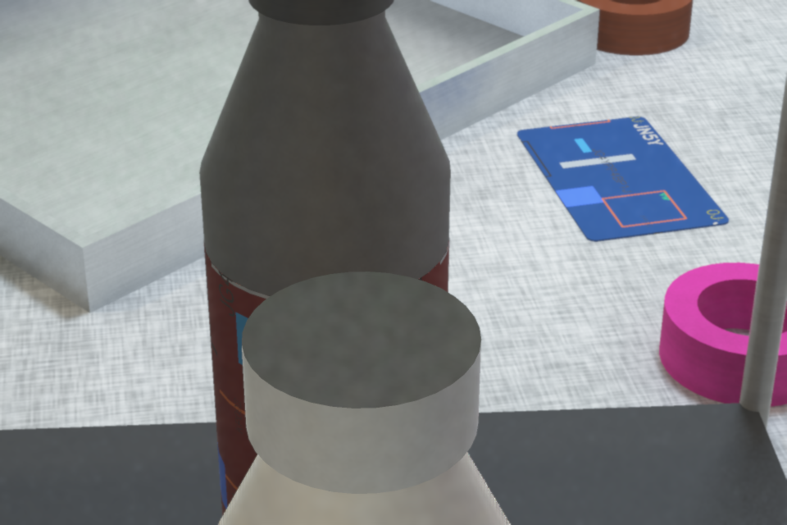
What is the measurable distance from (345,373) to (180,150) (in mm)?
439

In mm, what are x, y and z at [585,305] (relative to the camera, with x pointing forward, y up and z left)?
(544, -14, -64)

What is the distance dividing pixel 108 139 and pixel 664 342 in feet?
0.791

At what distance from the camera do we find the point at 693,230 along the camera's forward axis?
1.921ft

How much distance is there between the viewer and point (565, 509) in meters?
0.444

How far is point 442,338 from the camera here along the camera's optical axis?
0.675 ft

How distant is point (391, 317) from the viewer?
0.210 meters

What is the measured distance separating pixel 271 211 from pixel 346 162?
18 millimetres

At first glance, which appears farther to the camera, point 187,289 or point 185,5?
point 185,5

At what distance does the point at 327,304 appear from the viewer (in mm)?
212

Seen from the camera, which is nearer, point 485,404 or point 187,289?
point 485,404

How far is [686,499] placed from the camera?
447mm

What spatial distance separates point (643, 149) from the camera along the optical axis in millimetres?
635

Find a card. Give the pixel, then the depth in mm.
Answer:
[620, 179], 615 mm

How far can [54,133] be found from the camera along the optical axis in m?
0.640

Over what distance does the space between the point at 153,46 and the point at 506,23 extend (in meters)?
0.154

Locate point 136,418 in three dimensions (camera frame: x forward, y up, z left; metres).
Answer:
(0.492, -0.047, 0.077)

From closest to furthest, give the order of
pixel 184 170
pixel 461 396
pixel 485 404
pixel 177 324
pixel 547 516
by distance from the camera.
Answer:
pixel 461 396, pixel 547 516, pixel 485 404, pixel 177 324, pixel 184 170
